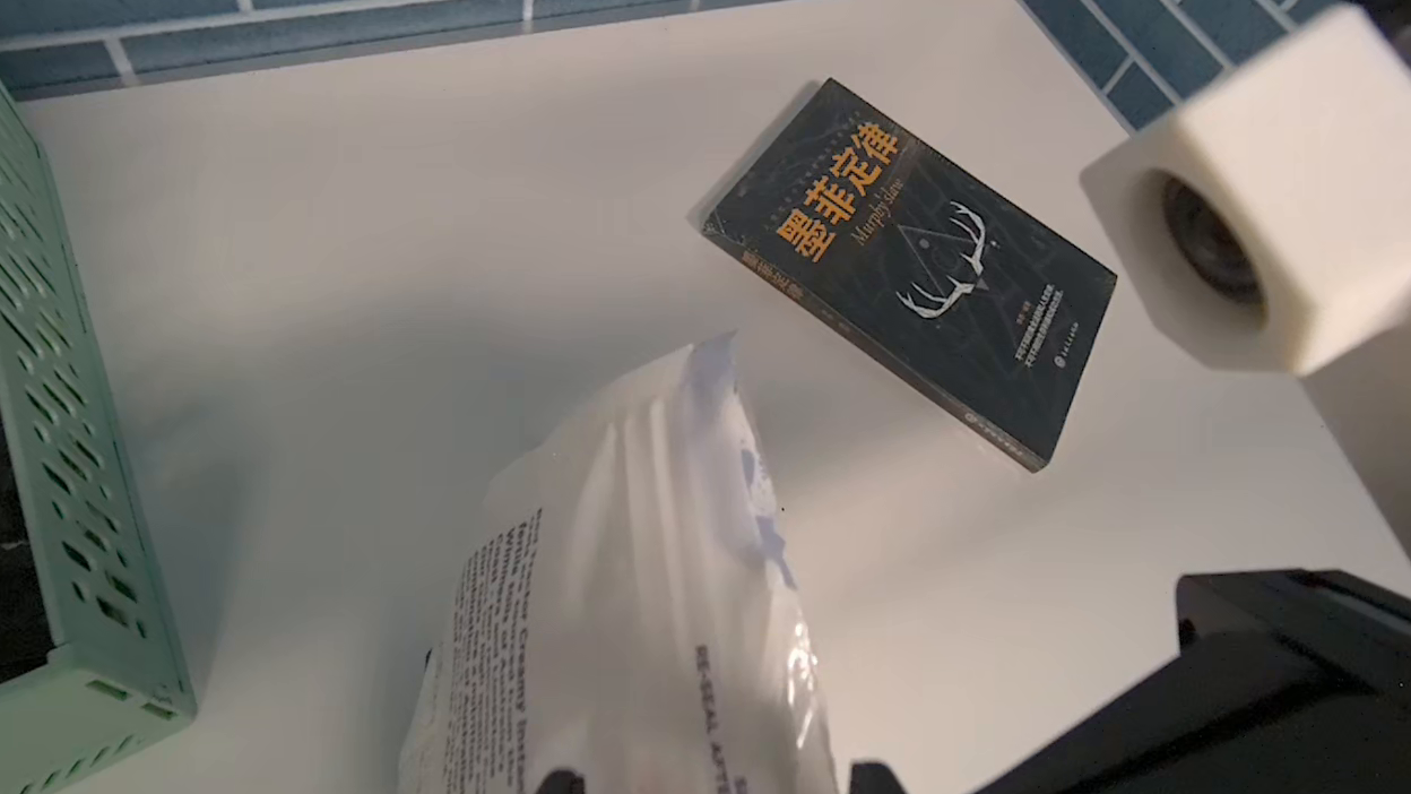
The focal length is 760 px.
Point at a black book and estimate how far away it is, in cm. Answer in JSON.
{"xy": [850, 216], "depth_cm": 41.9}
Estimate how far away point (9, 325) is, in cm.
23.0
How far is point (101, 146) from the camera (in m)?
0.342
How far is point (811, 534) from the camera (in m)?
0.336
